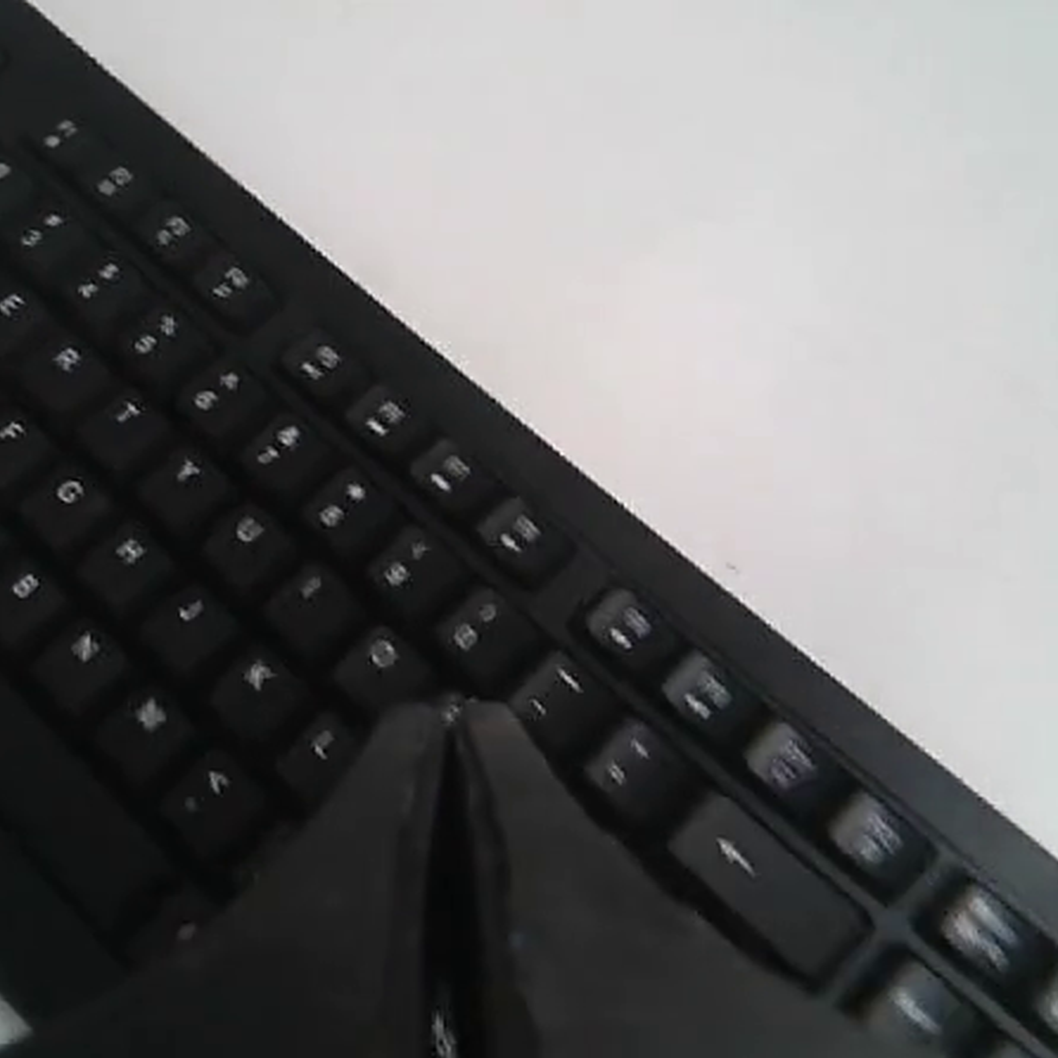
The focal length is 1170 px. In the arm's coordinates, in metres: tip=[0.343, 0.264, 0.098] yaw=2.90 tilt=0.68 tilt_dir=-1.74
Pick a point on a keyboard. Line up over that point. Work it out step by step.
Keyboard: pixel (81, 508)
Going straight down, the gripper lands at: (454, 881)
Error right in the image ~ -0.076 m
Error up in the image ~ 0.070 m
Image right, in the arm's axes = (cos(yaw), sin(yaw)) = (cos(2.90), sin(2.90)) = (-0.971, 0.239)
Image up, in the arm's axes = (-sin(yaw), cos(yaw)) = (-0.239, -0.971)
Move = error right * image right + error up * image up = -0.076 * (-0.971, 0.239) + 0.070 * (-0.239, -0.971) = (0.057, -0.086) m
Goal = tip + move = (0.343, 0.264) + (0.057, -0.086) = (0.400, 0.178) m
Length of the move = sqrt(0.057**2 + (-0.086)**2) = 0.103 m
Lined up already (within 0.02 m)? 0.103 >= 0.02, so no
